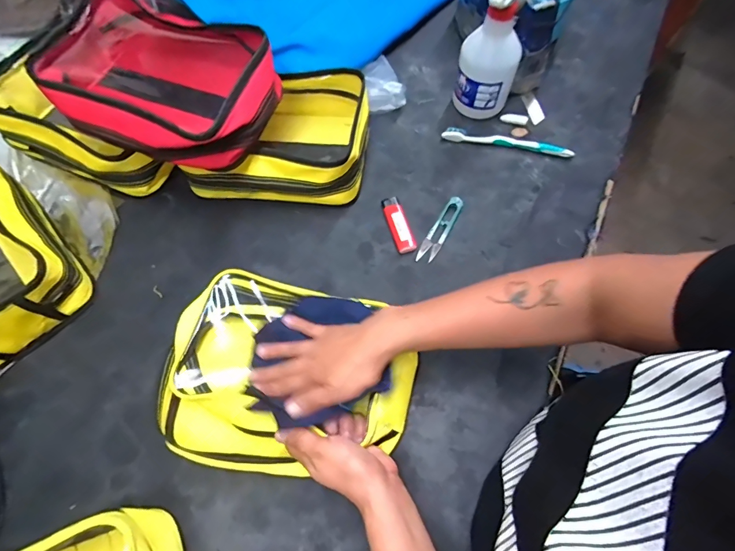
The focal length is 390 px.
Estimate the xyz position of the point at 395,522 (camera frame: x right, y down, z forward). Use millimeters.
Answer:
(23, 203, 318)

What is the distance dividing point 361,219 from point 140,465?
37.9 cm

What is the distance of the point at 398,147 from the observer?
0.568 metres

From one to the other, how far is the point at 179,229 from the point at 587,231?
54.0cm

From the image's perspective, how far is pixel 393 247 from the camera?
500 millimetres

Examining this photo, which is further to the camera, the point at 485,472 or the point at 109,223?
the point at 109,223

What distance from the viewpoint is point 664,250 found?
1.364 metres

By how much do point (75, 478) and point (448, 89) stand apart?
69.6cm

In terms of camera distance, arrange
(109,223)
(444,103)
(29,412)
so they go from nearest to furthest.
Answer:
(29,412), (109,223), (444,103)

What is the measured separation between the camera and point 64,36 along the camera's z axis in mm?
447

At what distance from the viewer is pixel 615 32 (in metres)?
0.630

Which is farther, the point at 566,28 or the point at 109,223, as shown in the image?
the point at 566,28

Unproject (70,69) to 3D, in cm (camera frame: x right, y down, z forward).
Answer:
(-37.3, -25.9, 48.7)

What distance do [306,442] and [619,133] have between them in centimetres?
58.6

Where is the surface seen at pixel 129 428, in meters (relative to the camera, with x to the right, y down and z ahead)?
(-0.264, 0.169, 0.429)

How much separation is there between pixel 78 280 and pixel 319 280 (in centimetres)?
28.8

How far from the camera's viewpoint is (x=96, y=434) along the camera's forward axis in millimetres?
427

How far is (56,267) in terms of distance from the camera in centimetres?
43.3

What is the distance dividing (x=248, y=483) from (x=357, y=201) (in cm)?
35.9

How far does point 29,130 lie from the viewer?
0.502m

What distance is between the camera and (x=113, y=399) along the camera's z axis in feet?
1.451

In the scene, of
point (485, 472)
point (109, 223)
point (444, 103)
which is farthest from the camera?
point (444, 103)
